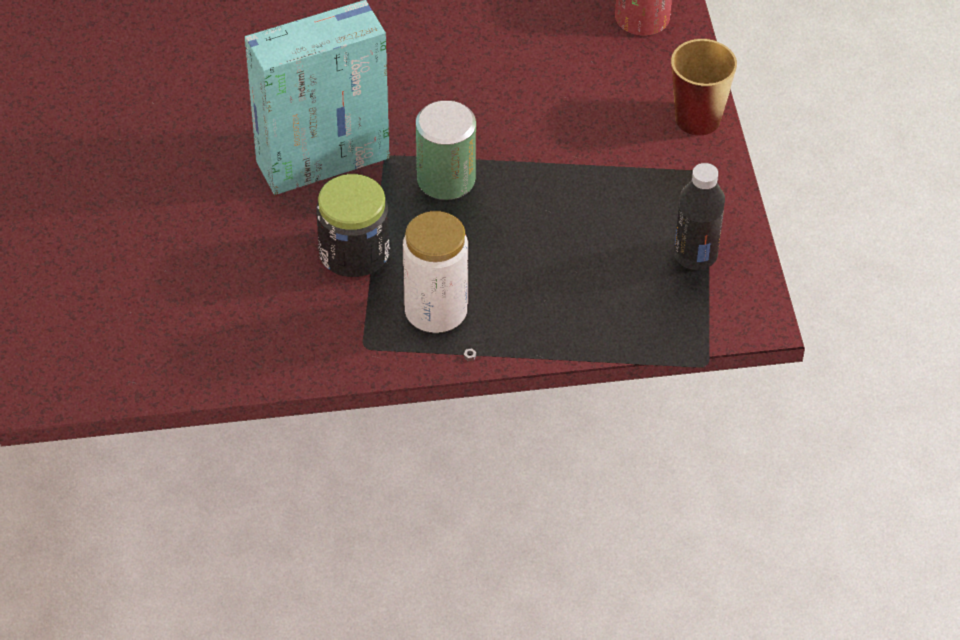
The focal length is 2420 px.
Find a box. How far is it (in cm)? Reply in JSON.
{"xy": [319, 96], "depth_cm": 294.9}
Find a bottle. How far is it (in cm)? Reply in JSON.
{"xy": [699, 219], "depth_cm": 290.3}
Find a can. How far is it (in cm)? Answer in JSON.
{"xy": [446, 149], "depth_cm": 296.8}
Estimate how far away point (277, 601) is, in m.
3.625
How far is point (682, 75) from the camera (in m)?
3.108
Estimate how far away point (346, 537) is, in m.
3.699
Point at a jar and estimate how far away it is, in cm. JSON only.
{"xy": [352, 226], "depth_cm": 288.7}
